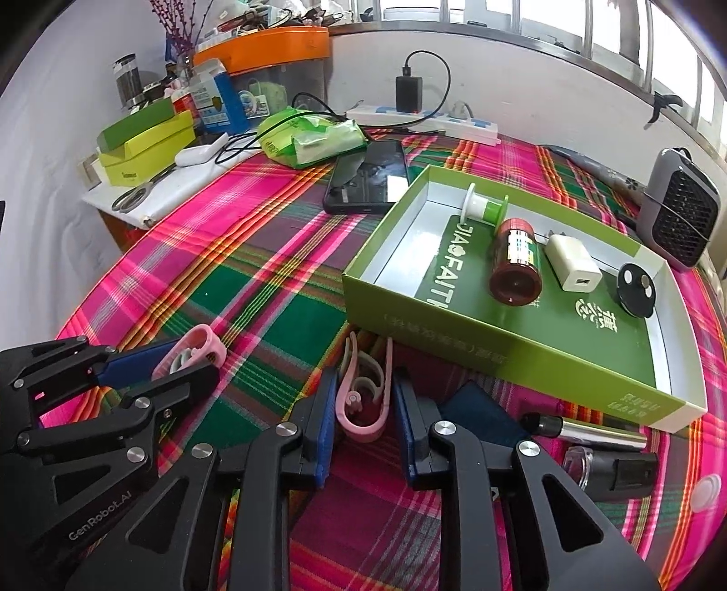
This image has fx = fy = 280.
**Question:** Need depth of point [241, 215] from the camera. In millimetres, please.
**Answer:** ~233 mm

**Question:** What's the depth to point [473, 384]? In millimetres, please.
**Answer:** ~111 mm

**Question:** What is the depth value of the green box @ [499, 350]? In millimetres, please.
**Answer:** ~108 mm

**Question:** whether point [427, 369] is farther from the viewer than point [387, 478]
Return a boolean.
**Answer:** true

